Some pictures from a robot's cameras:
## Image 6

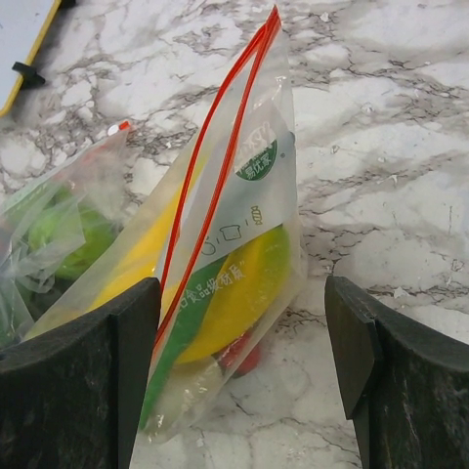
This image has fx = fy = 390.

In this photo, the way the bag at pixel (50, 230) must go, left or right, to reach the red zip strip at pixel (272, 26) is right.
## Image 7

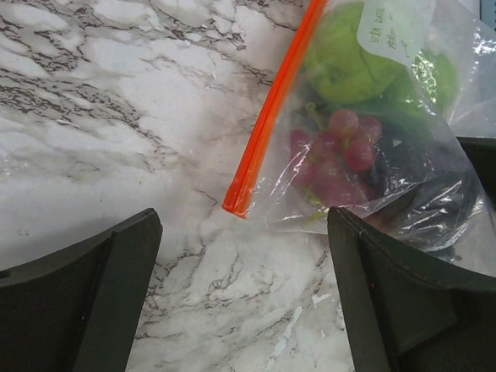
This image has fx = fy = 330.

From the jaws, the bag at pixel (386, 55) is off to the right as seen in the photo.
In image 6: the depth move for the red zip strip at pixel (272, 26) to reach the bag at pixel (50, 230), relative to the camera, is farther
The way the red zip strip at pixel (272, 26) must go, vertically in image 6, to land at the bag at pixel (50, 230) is down.
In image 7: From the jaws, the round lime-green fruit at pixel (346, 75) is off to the right as seen in the photo.
